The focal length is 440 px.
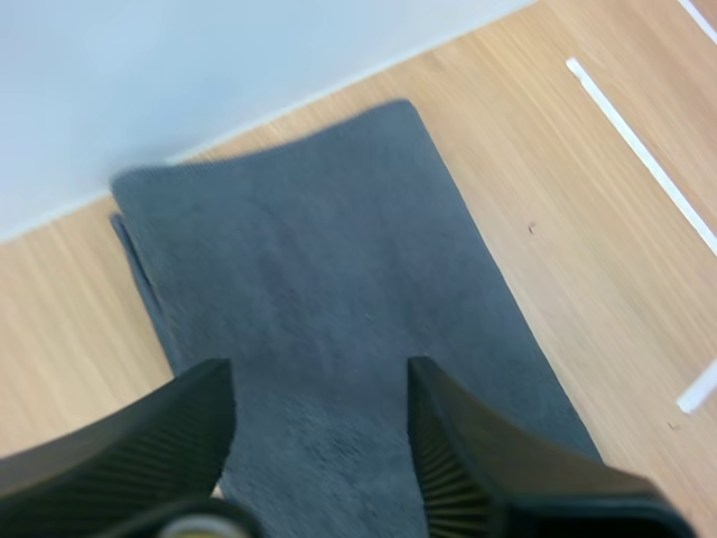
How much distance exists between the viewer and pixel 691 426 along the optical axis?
28.0cm

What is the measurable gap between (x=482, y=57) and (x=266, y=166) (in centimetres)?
19.5

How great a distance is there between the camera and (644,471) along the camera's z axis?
266 millimetres

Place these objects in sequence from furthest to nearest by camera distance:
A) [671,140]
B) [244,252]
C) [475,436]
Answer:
[671,140] → [244,252] → [475,436]

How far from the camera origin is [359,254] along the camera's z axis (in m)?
0.274

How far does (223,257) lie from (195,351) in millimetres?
56

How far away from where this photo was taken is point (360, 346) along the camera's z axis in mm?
257

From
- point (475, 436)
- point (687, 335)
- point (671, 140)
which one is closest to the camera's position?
point (475, 436)

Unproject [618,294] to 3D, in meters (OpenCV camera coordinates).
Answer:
(0.175, 0.018, 0.299)

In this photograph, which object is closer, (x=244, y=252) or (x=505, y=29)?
(x=244, y=252)

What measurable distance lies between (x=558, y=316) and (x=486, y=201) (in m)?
0.091

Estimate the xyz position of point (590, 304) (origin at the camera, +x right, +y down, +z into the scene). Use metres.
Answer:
(0.152, 0.025, 0.293)

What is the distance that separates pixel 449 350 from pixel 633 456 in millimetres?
133

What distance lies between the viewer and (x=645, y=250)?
315 millimetres

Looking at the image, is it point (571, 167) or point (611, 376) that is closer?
point (611, 376)

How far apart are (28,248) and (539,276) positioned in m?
0.308

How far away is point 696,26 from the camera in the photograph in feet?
1.310

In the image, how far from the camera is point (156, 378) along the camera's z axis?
23.1 centimetres

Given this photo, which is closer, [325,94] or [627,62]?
[325,94]

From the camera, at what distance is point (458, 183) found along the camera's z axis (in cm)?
30.3

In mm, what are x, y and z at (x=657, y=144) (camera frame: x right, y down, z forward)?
(234, -100, 348)

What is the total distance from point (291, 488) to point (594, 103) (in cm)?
35.5

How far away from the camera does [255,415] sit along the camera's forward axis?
0.234 metres
